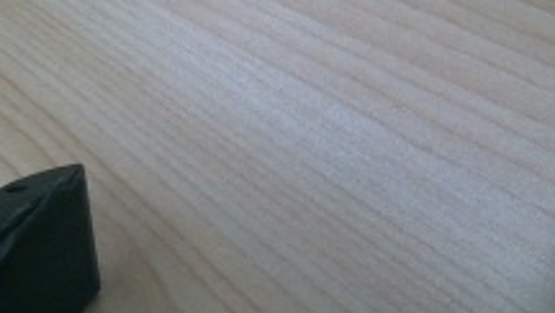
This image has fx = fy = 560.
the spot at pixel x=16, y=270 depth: 0.06 m
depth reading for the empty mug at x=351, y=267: not in this picture
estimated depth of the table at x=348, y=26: 0.12 m
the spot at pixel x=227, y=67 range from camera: 0.12 m
